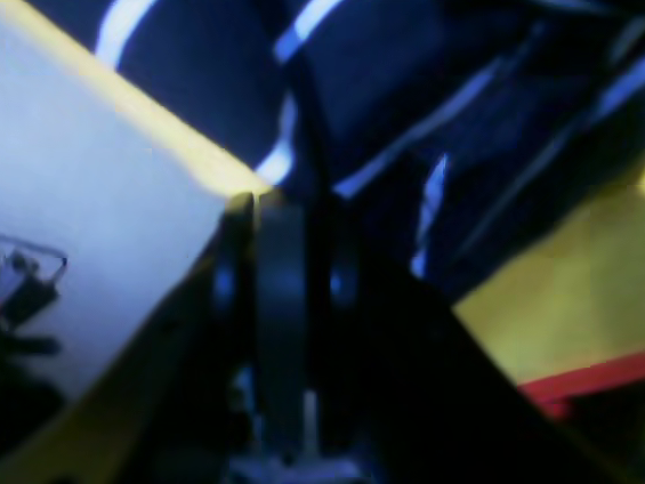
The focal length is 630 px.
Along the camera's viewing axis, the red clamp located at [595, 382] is 8.4 inches out.
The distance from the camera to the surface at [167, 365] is 3.0 inches.
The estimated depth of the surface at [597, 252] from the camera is 7.2 inches.
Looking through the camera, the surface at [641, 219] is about 6.8 inches away.
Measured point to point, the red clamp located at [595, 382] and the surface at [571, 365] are 0.4 inches apart.
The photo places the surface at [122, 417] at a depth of 2.7 inches.
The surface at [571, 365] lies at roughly 8.4 inches from the camera.
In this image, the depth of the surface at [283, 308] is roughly 3.7 inches.
